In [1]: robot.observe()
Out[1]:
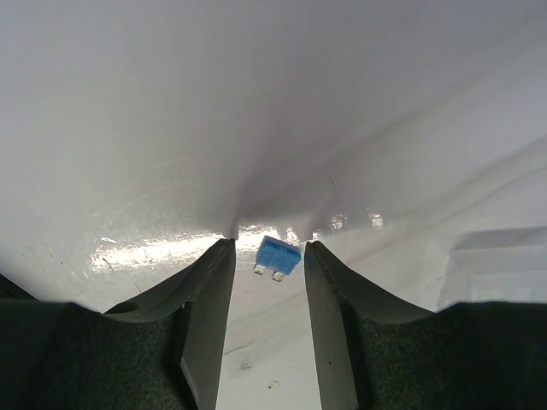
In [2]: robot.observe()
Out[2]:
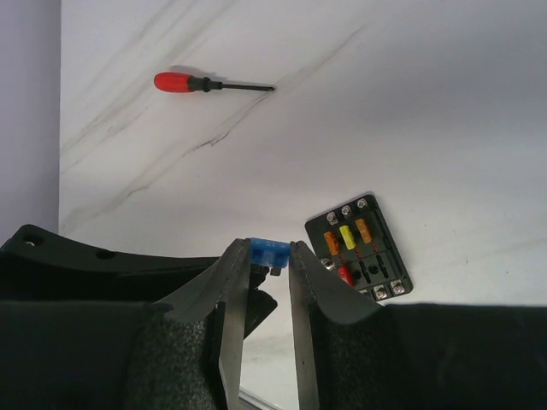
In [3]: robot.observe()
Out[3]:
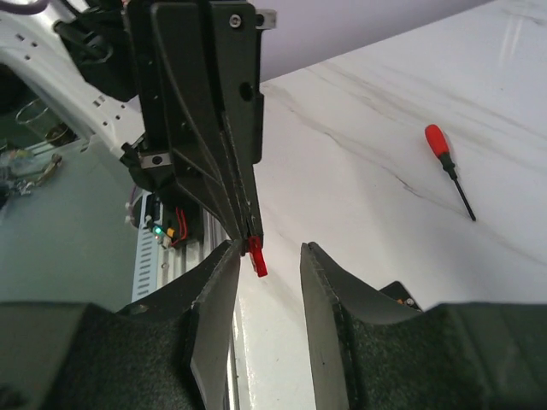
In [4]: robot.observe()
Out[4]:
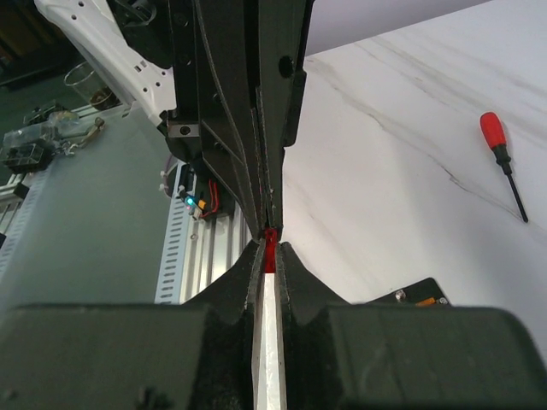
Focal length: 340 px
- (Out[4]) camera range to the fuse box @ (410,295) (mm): 371
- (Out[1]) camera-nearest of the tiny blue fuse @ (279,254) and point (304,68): point (304,68)
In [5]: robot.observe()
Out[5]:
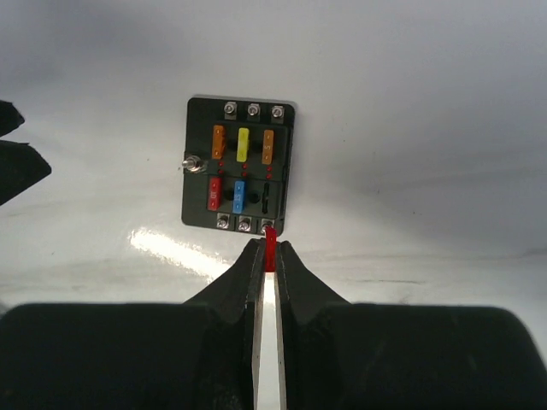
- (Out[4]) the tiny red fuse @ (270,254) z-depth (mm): 125
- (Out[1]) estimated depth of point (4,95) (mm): 125
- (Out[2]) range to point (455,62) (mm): 241
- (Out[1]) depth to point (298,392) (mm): 209
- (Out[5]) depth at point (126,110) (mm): 221
